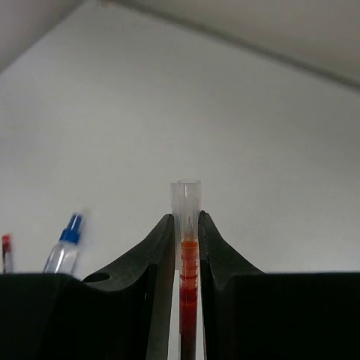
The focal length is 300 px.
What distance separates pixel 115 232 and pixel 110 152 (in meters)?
0.128

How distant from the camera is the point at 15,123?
0.536 m

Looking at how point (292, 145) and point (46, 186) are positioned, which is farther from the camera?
point (46, 186)

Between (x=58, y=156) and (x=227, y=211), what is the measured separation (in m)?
0.285

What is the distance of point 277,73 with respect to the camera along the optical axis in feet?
1.473

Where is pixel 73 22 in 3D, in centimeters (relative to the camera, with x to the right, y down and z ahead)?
(-22.5, -33.2, 63.6)

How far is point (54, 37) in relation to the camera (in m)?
0.627

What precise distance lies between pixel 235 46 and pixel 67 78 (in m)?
0.308

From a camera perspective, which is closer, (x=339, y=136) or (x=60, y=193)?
(x=339, y=136)

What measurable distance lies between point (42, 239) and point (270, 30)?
46.5cm

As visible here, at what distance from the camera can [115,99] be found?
0.505m

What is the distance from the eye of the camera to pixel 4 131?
534mm

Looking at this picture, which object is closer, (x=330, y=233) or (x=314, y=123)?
(x=330, y=233)

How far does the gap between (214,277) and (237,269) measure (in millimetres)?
11

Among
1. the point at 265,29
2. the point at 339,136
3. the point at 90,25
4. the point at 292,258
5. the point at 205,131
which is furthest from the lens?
the point at 90,25

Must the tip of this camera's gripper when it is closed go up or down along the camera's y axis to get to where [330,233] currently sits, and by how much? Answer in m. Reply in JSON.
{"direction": "down", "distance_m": 0.041}

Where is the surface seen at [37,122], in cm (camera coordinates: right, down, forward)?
(-24.5, -9.9, 52.4)

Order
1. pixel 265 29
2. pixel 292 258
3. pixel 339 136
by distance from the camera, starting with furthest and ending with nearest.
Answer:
pixel 265 29
pixel 339 136
pixel 292 258

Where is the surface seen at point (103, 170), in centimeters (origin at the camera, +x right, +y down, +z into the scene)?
(-11.3, -1.4, 44.6)

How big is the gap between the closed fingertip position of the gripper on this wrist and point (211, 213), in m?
0.230

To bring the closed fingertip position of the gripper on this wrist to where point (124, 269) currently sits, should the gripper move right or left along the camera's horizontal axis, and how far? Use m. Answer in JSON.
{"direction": "left", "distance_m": 0.019}

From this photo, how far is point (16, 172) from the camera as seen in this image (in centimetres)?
48.5

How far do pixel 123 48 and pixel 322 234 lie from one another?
1.534 ft

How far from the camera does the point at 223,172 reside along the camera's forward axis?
0.396m

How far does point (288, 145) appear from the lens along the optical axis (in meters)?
0.391

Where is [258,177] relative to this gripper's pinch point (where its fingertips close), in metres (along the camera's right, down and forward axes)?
(0.098, -0.024, 0.232)

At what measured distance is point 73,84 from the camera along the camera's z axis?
0.546 metres
